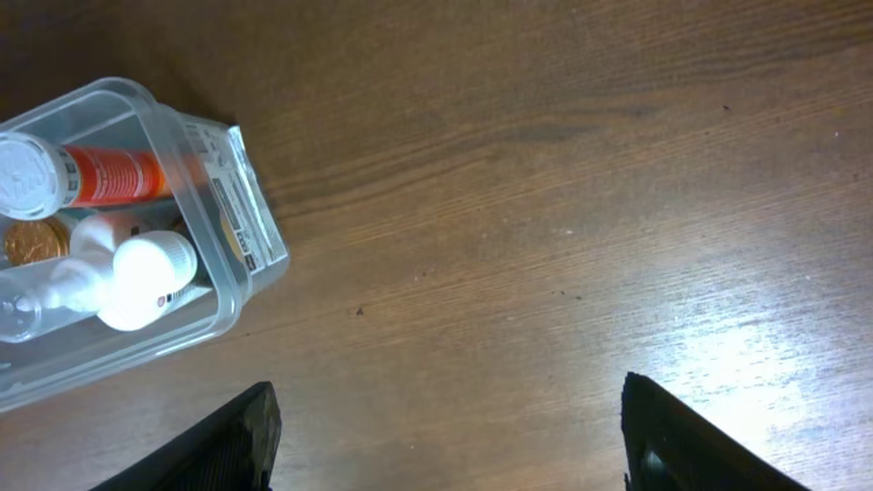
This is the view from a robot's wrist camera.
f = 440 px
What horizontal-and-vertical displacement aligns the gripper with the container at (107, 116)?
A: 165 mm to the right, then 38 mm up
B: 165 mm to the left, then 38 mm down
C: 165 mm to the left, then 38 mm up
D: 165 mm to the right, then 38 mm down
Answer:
C
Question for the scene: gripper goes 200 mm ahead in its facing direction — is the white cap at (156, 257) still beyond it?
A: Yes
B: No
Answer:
B
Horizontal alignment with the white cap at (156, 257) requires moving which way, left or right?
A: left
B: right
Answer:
A
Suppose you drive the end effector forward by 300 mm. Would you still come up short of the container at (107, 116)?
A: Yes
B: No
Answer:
B
